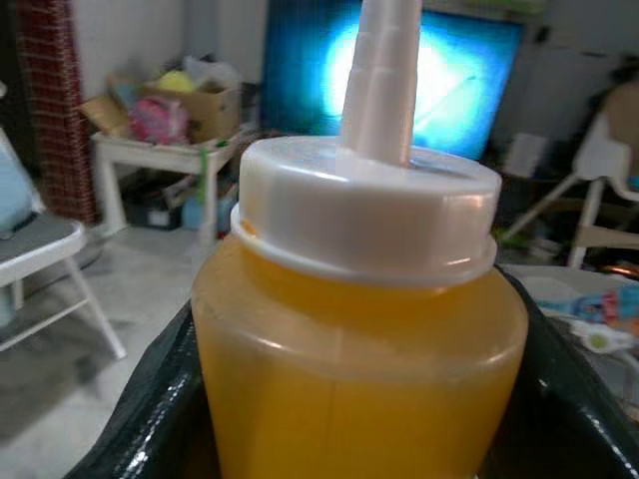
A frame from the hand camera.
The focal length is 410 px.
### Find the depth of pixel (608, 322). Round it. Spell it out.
Forty-six inches.

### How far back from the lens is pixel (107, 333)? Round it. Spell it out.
Forty-two inches.

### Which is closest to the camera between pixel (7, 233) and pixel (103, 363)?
Pixel (7, 233).

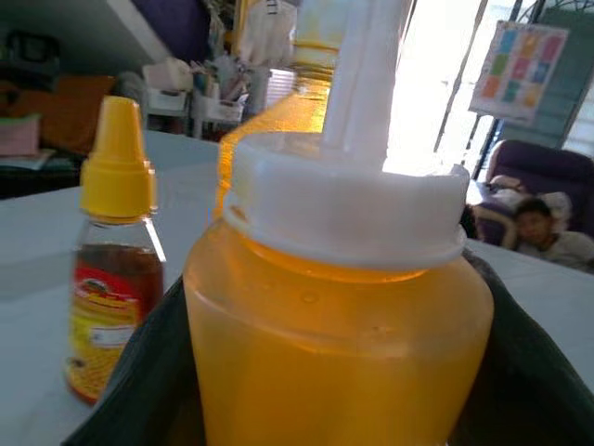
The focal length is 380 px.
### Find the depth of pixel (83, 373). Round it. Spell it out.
Seven inches.

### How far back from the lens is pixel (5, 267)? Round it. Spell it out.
Twelve inches.

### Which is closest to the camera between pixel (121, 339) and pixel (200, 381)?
Pixel (200, 381).

